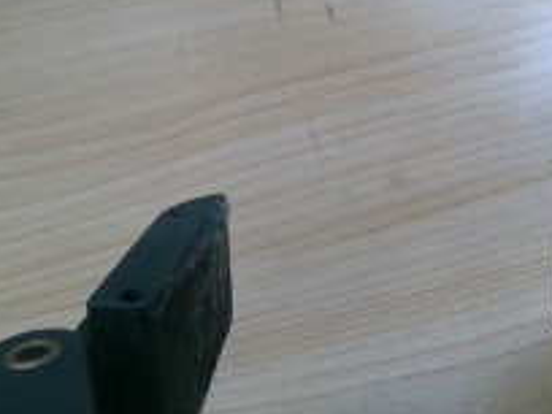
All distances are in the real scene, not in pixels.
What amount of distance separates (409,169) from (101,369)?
0.426 ft

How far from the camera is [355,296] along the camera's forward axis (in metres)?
0.156

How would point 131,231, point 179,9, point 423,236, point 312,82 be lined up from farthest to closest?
point 179,9, point 312,82, point 131,231, point 423,236

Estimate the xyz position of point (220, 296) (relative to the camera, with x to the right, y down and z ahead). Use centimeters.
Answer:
(-0.9, 1.5, 10.1)

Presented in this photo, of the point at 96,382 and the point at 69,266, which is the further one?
the point at 69,266

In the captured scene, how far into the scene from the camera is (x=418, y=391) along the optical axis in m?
0.136

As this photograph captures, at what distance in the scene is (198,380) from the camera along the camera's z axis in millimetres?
87

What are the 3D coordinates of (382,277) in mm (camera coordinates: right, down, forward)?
(29, 19, 158)

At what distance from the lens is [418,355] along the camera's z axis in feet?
0.465

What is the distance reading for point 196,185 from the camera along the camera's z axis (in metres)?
0.195

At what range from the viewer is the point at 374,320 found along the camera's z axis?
15.0 centimetres

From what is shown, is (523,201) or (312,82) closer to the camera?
(523,201)

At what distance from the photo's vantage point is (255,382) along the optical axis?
0.146 m

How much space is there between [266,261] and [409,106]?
0.077 meters

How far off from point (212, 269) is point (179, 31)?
0.187 meters

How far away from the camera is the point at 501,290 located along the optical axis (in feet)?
0.486

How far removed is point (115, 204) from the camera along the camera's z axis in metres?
0.195

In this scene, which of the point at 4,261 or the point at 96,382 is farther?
the point at 4,261

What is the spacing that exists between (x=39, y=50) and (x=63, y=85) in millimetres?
34

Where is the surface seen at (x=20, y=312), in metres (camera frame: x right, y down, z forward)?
(-0.071, 0.030, 0.173)

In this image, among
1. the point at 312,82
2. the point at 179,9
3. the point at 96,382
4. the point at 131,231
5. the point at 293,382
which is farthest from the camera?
the point at 179,9

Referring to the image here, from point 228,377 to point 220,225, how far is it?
62 mm

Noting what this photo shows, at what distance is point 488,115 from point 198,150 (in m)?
0.099
